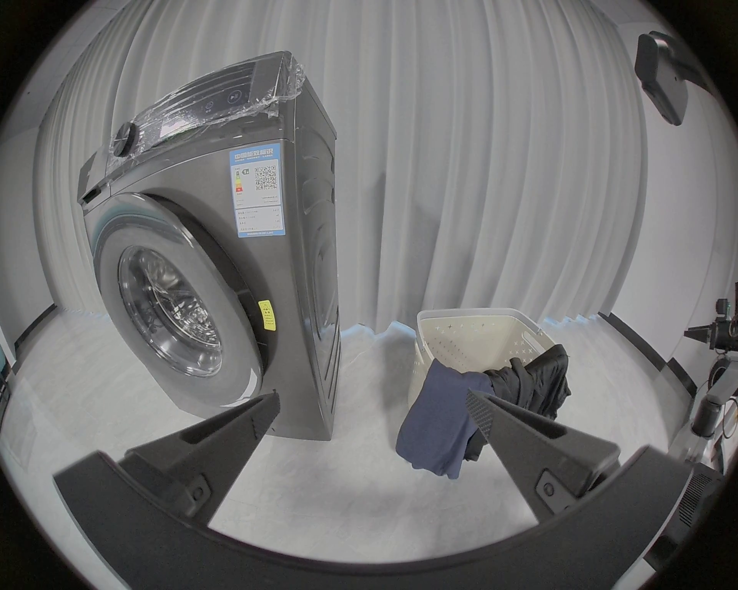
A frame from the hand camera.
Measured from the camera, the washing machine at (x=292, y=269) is twenty-six centimetres away.
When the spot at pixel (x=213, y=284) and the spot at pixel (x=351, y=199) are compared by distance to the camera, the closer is the spot at pixel (x=213, y=284).
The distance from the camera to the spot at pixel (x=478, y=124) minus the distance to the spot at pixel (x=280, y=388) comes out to nineteen centimetres.
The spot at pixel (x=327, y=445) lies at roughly fifty-two centimetres from the camera.
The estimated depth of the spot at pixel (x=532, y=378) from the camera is thirty-five centimetres.
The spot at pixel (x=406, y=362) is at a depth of eighty-four centimetres.
